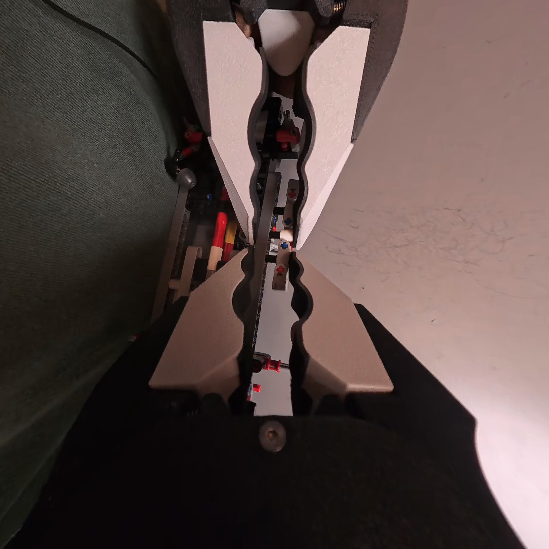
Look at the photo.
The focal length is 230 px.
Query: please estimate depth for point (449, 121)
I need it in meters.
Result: 0.199 meters
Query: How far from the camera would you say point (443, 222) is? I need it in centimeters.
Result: 19.0 centimeters
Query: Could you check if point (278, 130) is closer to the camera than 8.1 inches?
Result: yes
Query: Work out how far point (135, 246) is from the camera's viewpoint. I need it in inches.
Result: 4.6 inches
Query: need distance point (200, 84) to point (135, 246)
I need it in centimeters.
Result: 8.1 centimeters
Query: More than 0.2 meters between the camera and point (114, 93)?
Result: no
